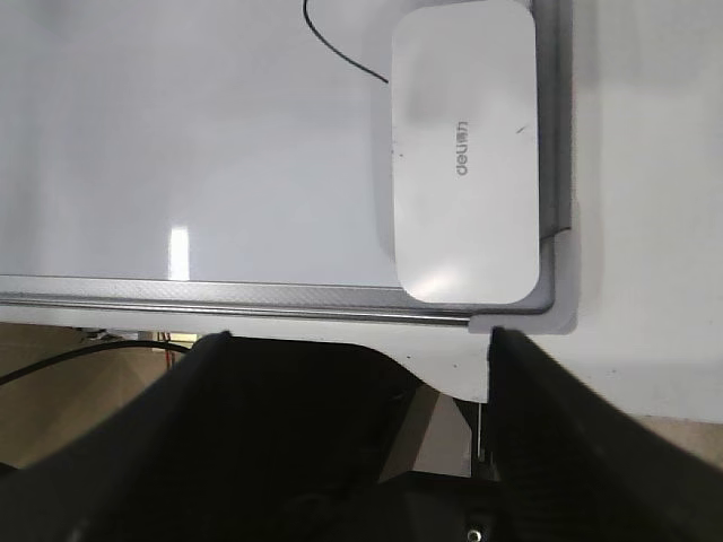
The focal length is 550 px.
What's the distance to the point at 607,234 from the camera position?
I'd say 26.0 cm.
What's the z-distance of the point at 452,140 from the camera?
Roughly 23.7 cm from the viewpoint.
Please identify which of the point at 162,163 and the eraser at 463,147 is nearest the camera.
The eraser at 463,147 is closest.
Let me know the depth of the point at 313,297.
Its depth is about 29.0 cm.
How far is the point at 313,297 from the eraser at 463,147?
Roughly 11.2 cm.
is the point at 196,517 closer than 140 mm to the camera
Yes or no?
yes
